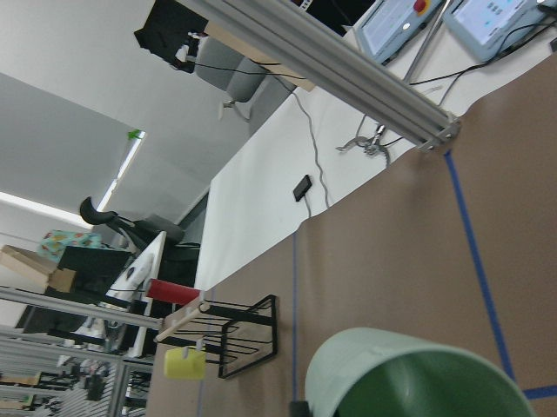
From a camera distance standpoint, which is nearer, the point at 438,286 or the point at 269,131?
the point at 438,286

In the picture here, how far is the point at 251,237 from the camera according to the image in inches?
48.39

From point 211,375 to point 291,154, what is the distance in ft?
2.189

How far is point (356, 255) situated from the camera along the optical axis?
75.1 cm

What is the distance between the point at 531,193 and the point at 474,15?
16.79 inches

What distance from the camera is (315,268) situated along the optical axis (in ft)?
2.790

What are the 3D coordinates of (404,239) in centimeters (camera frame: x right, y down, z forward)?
(20.7, 5.3, 66.2)

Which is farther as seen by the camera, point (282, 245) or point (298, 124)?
point (298, 124)

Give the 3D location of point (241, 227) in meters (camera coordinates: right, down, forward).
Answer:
(-0.123, 0.067, 1.327)

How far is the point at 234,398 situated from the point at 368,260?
1.682 feet

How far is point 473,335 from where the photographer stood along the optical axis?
1.668 ft

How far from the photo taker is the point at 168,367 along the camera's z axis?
0.896 meters

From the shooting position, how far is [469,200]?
1.896 feet

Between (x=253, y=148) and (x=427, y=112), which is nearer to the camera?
(x=427, y=112)

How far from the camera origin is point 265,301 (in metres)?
0.962

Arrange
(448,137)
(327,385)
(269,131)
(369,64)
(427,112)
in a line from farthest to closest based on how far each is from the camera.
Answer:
(269,131) > (448,137) > (427,112) > (369,64) > (327,385)

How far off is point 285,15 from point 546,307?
17.75 inches

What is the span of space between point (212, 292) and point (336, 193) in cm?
58.5

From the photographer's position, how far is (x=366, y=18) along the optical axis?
1040mm

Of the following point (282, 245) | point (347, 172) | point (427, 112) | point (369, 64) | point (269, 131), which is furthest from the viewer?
point (269, 131)

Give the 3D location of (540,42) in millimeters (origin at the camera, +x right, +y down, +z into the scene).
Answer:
(400, -253, 611)

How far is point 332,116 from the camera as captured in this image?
107.0 centimetres

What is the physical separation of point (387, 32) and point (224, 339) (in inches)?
34.18
